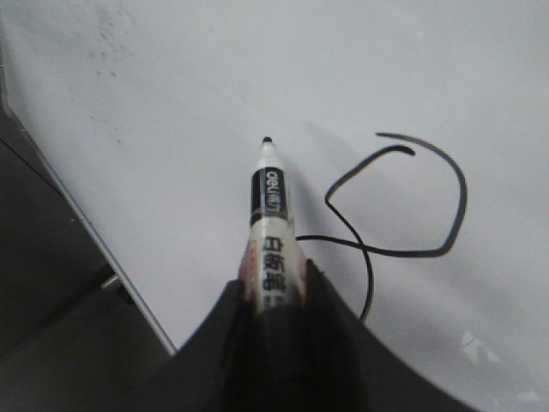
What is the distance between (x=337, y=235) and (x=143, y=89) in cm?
20.0

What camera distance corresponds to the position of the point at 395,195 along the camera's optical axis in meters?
0.193

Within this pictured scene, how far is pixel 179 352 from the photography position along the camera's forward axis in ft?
0.256

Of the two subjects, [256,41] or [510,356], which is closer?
[510,356]

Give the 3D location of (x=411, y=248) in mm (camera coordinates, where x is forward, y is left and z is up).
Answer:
(195, -64, -24)

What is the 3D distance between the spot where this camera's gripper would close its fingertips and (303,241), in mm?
133

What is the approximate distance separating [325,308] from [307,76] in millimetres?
146

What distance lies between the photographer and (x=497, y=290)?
17.0 cm

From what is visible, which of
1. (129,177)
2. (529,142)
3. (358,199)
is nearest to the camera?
(529,142)

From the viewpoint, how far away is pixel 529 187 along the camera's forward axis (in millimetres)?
152

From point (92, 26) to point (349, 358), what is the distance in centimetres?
37.3

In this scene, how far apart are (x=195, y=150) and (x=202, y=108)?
0.034 m

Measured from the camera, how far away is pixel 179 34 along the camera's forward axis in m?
0.277

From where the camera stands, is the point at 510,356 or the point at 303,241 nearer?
the point at 510,356

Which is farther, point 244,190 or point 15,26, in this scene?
point 15,26

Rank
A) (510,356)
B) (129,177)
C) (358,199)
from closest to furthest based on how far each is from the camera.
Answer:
(510,356), (358,199), (129,177)

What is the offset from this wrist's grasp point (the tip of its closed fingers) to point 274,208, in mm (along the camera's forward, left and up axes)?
(28, 2, 28)

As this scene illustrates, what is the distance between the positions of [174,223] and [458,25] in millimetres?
265

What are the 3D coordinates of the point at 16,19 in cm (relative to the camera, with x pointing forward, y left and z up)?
(49.8, 29.9, 20.7)

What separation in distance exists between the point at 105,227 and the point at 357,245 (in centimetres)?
34.8

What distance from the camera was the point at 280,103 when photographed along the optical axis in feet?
0.754

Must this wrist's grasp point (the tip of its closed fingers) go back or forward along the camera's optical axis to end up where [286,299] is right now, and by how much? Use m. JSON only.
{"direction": "back", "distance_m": 0.018}

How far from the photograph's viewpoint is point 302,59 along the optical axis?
0.211 m

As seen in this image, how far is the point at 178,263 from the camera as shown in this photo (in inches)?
14.57

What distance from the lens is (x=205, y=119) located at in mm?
284

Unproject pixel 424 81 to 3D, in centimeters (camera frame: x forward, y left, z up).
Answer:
(17.0, -6.1, 4.6)

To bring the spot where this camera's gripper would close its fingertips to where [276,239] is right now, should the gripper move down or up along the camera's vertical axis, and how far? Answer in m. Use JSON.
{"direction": "up", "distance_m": 0.019}
